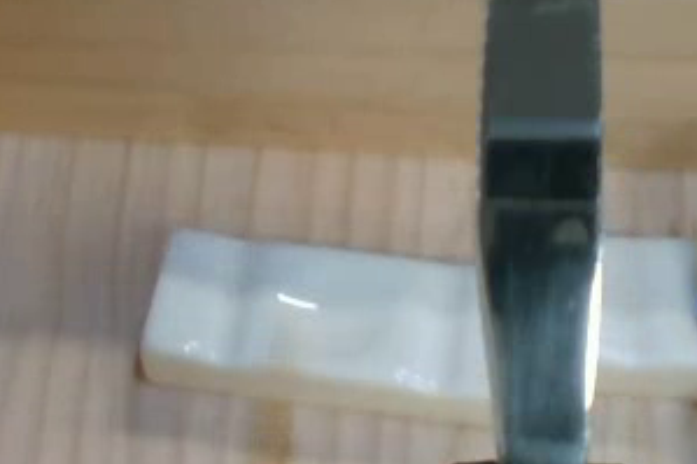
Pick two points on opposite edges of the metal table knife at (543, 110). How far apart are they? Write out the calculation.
Physical size ≈ 1.2 cm
Endpoints: (483, 110), (600, 110)
Apparent size = 600 - 483 = 117 px
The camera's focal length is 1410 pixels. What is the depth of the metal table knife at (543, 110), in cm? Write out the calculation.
Depth = focal length * physical size / apparent size = 1410 * 1.2 / 117 = 14.5 cm
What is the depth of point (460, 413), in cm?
38.9
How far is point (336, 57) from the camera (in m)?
0.386
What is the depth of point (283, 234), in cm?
42.1
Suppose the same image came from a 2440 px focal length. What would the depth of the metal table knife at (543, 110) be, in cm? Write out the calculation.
Depth = focal length * physical size / apparent size = 2440 * 1.2 / 117 = 25.0 cm
